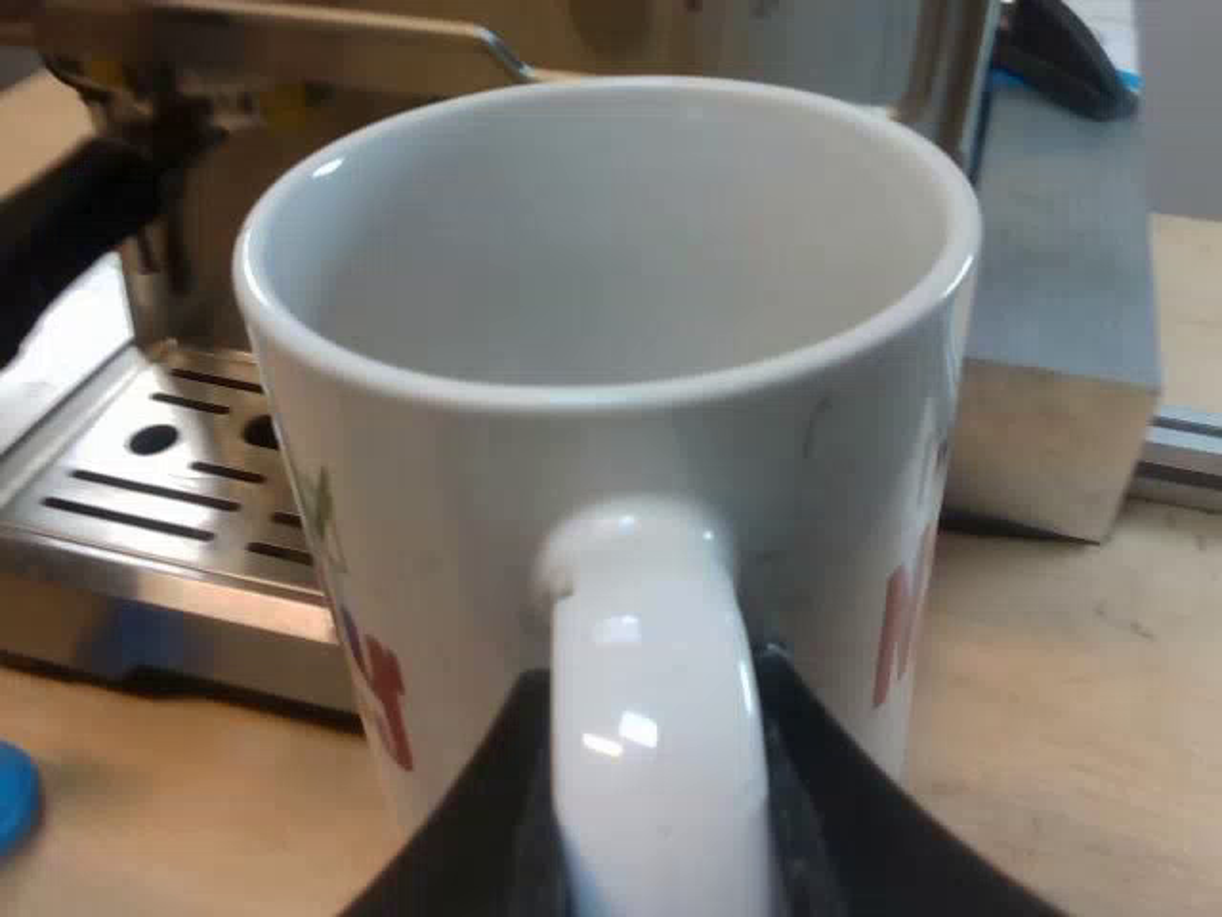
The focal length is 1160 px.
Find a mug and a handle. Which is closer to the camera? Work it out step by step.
Mug: pixel (608, 344), depth ≈ 17.8 cm
Handle: pixel (659, 772), depth ≈ 8.4 cm
Comparison: 8.4 < 17.8
Closer: handle
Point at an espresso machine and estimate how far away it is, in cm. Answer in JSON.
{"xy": [155, 553], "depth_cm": 38.8}
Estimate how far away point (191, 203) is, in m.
0.426
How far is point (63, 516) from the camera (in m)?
0.401
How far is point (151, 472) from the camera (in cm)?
41.8
